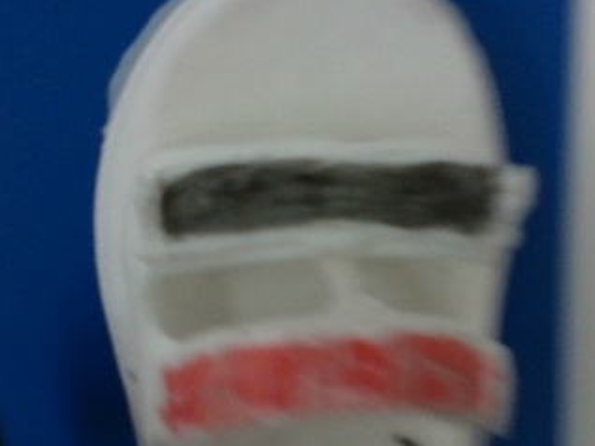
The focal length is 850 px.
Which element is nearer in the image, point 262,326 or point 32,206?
point 262,326

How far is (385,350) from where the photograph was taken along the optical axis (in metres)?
0.102

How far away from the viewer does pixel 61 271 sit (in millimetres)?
132

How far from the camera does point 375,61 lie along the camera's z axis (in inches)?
4.58

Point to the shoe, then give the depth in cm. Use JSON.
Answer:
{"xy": [319, 206], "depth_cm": 10.7}

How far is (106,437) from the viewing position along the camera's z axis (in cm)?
13.9

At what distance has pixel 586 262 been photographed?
5.61 inches

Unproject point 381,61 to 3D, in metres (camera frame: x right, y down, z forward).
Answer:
(0.011, -0.022, 0.116)

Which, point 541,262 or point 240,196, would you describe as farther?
point 541,262

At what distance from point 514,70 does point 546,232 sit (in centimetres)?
2.7

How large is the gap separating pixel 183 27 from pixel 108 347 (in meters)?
0.052

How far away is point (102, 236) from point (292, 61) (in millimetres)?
38

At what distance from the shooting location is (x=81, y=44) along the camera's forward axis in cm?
12.4

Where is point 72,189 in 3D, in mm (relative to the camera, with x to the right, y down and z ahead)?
(-34, -5, 129)

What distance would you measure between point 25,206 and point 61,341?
0.073 ft

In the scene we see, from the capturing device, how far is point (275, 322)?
105 millimetres

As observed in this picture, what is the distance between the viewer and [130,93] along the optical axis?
11.9 centimetres
